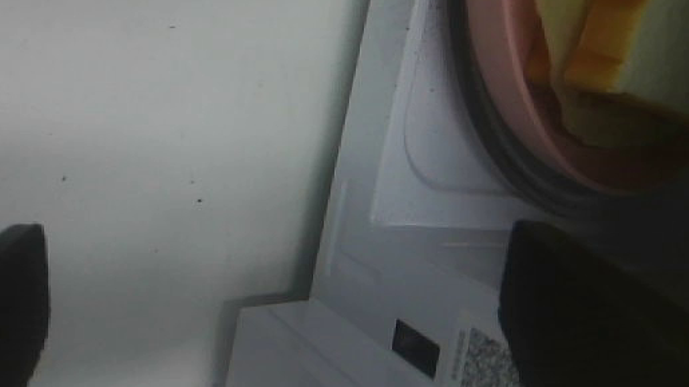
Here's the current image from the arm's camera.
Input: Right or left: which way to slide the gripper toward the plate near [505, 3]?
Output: It's right for the plate near [505, 3].
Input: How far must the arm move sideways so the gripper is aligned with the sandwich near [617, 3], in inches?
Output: About 5.3 inches to the right, I think.
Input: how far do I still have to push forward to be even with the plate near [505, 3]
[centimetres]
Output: 13.6 centimetres in the pointing direction.
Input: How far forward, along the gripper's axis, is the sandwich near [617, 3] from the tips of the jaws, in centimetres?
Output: I'd say 15.4 centimetres.
